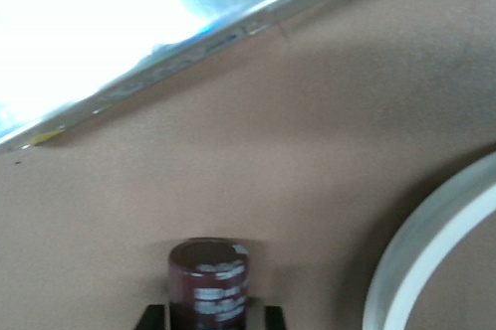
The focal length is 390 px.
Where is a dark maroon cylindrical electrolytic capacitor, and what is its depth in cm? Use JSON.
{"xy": [206, 307], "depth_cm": 13.5}
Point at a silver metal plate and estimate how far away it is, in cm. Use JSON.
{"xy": [96, 32], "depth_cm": 10.2}
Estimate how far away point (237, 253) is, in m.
0.146
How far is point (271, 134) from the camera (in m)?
0.145
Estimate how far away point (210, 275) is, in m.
0.132
